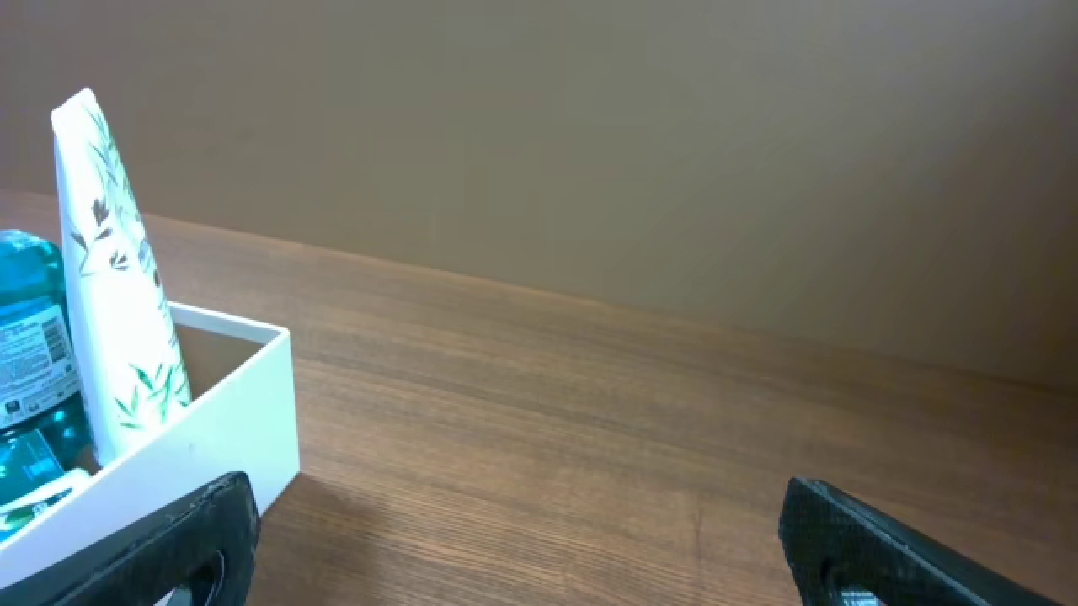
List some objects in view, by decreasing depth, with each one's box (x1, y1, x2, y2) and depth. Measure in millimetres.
blue plastic bottle: [0, 231, 91, 468], 290 mm
white box: [0, 303, 300, 587], 264 mm

